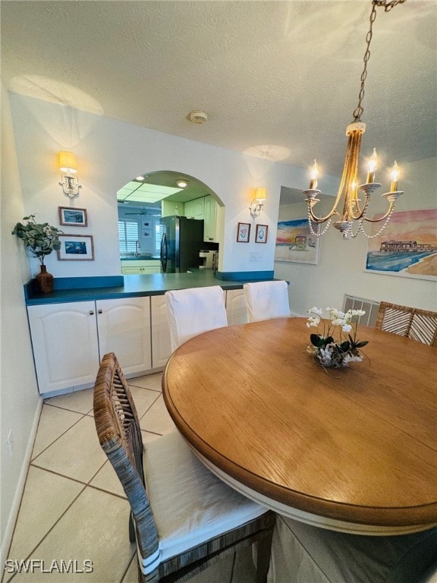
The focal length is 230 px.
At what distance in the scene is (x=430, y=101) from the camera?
163cm

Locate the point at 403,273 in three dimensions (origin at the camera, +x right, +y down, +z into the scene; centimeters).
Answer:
(237, -23, 292)

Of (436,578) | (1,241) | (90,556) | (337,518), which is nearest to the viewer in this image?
(436,578)

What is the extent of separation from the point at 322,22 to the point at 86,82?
151 cm

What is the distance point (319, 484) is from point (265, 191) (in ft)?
9.54

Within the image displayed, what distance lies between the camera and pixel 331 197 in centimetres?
371

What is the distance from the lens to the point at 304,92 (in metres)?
1.58

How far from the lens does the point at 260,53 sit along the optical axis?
4.25 feet

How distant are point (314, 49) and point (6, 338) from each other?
2.33m

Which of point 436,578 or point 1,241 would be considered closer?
point 436,578

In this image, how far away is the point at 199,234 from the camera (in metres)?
4.60

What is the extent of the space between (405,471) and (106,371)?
3.07ft

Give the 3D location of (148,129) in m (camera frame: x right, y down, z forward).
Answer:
(-0.69, -1.58, 2.22)

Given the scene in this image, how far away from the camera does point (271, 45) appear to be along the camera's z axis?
1239mm

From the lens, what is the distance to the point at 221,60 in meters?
1.36

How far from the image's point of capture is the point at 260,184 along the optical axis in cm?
295

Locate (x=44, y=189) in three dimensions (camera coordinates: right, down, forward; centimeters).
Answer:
(-147, -86, 192)

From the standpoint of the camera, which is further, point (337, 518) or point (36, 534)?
point (36, 534)

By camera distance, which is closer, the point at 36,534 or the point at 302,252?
the point at 36,534

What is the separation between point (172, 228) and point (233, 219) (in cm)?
208

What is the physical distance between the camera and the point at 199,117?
1.92m

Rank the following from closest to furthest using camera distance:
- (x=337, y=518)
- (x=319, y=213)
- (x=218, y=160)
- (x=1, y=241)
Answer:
(x=337, y=518) → (x=1, y=241) → (x=218, y=160) → (x=319, y=213)

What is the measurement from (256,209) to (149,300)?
1788 millimetres
